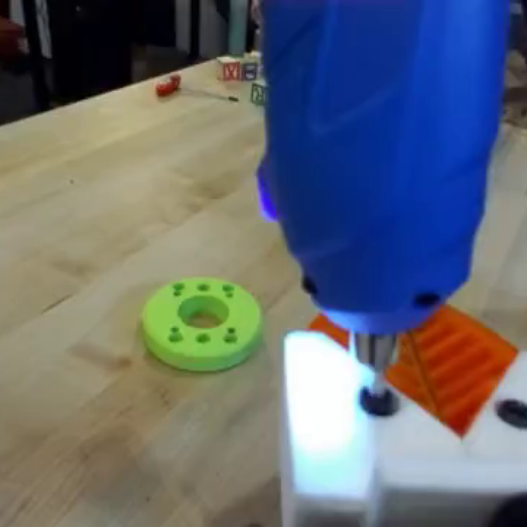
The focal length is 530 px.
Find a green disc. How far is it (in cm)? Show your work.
Position in the image: (199, 319)
Opposite edges: (142, 324), (261, 324)
Apparent size = 261 - 142 = 119 px
Physical size ≈ 8.6 cm
Depth = focal length * physical size / apparent size = 530 * 8.6 / 119 = 38.3 cm
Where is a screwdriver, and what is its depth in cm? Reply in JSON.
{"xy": [170, 85], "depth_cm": 83.1}
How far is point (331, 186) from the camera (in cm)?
12.4
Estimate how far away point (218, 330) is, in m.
0.384
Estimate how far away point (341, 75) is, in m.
0.114
